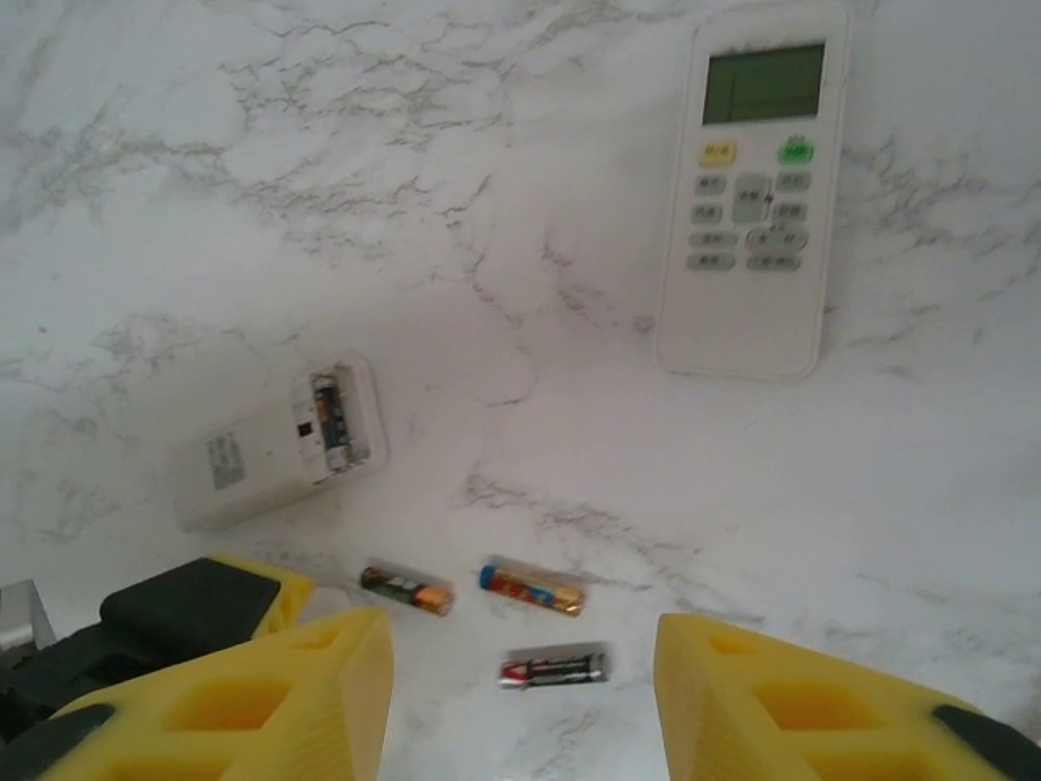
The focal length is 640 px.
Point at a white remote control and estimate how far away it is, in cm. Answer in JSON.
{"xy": [753, 196], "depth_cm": 21.7}
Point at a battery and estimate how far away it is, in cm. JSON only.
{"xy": [428, 597], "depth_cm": 26.5}
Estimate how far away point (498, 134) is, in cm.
28.3
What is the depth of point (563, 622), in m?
0.246
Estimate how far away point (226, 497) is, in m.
0.308
